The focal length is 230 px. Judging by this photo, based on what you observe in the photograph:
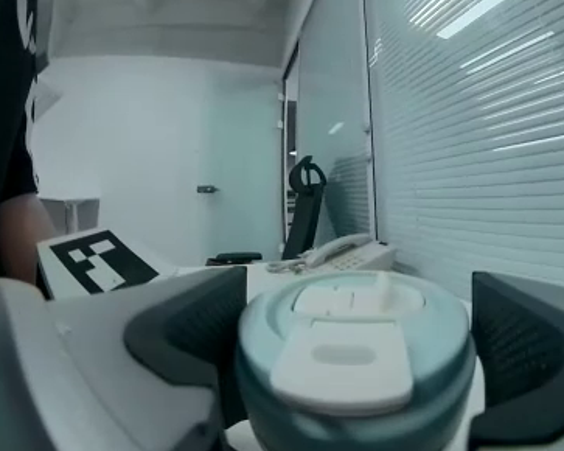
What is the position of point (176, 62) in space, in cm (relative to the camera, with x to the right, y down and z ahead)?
(-141.0, -180.8, 240.8)

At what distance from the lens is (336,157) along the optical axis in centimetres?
101.7

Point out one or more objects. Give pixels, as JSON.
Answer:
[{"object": "blue-grey lid", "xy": [351, 366]}]

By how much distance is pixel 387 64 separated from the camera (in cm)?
54.7

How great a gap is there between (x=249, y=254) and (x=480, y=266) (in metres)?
1.22

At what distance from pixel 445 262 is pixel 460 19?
564 millimetres

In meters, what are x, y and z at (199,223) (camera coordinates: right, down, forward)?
(-0.902, -0.004, 2.683)

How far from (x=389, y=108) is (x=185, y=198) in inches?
97.12

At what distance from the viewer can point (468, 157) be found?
34.8 cm

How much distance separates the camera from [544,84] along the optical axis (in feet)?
0.52

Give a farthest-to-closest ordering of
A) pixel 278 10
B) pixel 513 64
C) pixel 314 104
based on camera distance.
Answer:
pixel 278 10 > pixel 314 104 > pixel 513 64

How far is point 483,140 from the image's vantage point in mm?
303

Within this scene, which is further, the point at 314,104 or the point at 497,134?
the point at 314,104

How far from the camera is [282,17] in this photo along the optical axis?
2.46 meters

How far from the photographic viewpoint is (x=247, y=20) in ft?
7.93

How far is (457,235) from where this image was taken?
413mm

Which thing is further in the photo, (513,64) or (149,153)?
(149,153)

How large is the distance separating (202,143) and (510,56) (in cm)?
277.0
